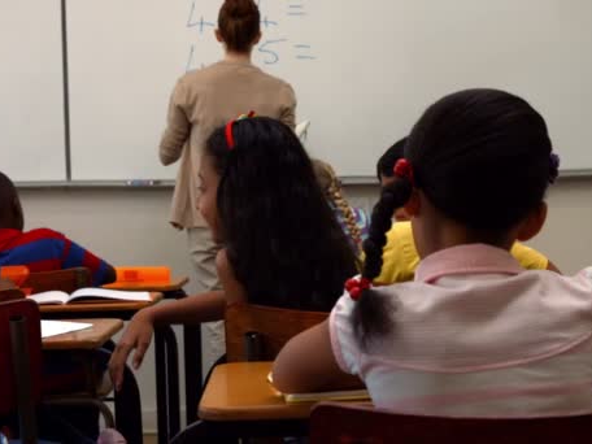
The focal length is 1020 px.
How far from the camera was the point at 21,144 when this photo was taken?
4524 mm

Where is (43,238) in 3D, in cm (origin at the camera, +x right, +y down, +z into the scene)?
(-82, 5, 332)

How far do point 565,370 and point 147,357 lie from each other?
12.1 ft

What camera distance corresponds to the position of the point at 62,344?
2.19 meters

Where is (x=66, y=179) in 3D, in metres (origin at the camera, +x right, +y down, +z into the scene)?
(-1.01, -0.19, 4.51)

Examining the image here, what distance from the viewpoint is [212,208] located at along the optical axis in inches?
84.2

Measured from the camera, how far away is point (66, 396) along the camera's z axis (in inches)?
105

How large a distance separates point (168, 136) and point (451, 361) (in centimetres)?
302

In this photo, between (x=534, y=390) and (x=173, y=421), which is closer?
(x=534, y=390)

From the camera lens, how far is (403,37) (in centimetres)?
450

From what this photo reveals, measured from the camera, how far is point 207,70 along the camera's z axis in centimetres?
400

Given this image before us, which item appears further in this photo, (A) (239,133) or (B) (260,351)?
(A) (239,133)

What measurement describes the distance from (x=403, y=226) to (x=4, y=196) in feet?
5.34

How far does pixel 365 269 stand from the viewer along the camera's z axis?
1306mm

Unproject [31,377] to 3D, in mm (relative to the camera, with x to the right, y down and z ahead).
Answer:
(-566, 332, 2188)

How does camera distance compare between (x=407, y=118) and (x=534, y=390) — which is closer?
(x=534, y=390)

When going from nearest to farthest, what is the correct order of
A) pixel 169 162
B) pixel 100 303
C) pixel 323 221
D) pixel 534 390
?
1. pixel 534 390
2. pixel 323 221
3. pixel 100 303
4. pixel 169 162

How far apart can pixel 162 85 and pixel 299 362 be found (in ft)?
10.9

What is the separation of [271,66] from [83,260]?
1474 mm

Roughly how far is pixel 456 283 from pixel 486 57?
3.43 metres

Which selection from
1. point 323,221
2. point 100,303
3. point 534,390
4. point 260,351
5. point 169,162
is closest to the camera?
point 534,390

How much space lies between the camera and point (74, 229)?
4.54 m

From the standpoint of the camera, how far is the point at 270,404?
52.0 inches
